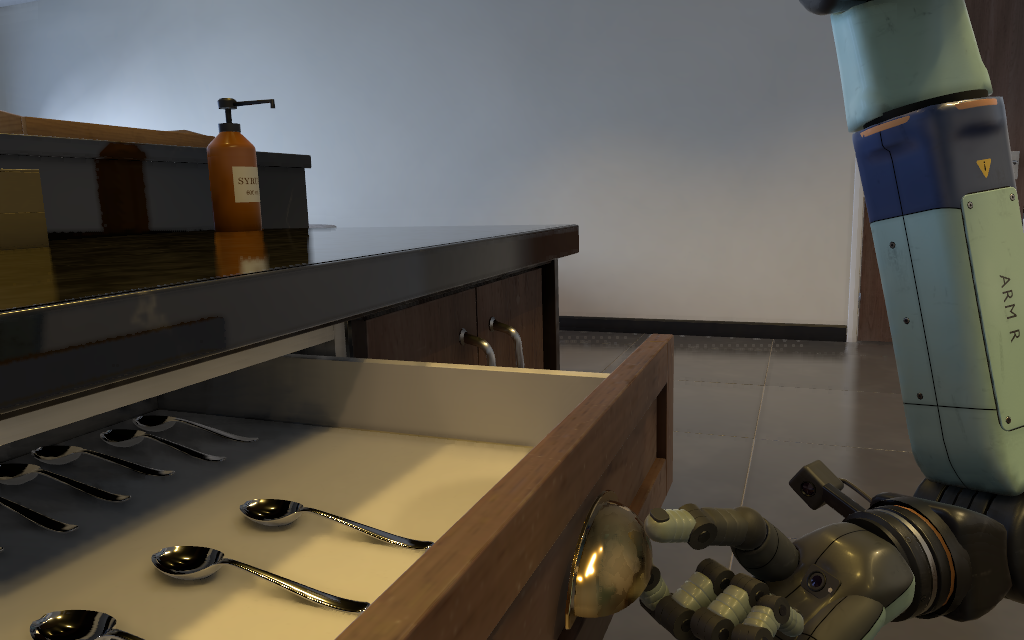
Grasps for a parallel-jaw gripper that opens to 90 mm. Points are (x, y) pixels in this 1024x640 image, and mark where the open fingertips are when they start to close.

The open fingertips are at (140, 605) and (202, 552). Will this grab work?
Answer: No

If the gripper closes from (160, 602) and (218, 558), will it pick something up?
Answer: No

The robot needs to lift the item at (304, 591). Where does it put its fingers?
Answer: [[239, 599], [273, 570]]

